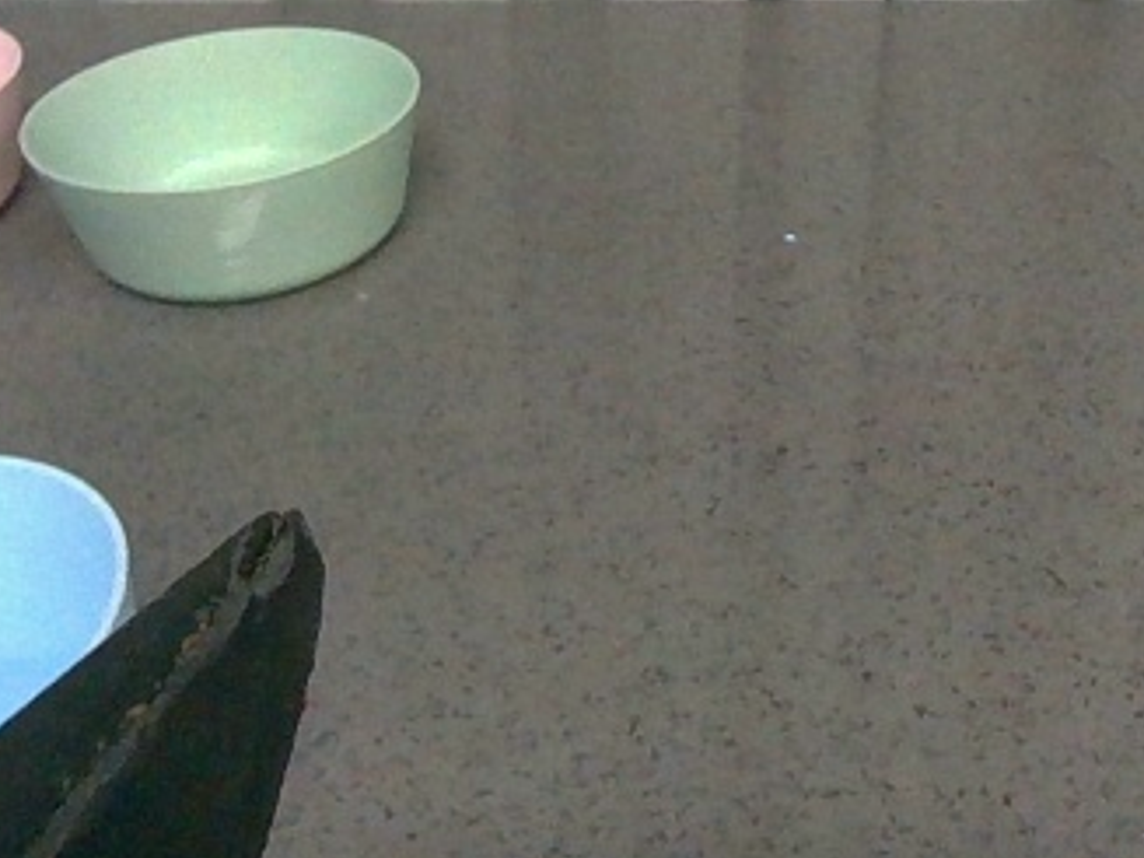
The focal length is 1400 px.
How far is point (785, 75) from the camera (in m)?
0.561
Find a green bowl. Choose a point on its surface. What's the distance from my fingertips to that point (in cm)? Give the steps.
Where the fingertips would meet: at (838, 540), depth ~ 10.0 cm
Green bowl: at (243, 194), depth ~ 38.5 cm
Forward = object depth - fingertip depth = 38.5 - 10.0 = 28.5 cm
Right of the fingertips ~ -14.3 cm
Down from the fingertips ~ -3.2 cm
Distance = sqrt(forward**2 + right**2 + down**2) = sqrt(28.5**2 + (-14.3)**2 + (-3.2)**2) = 32.0 cm
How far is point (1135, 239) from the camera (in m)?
0.445
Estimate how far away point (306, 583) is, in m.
0.099
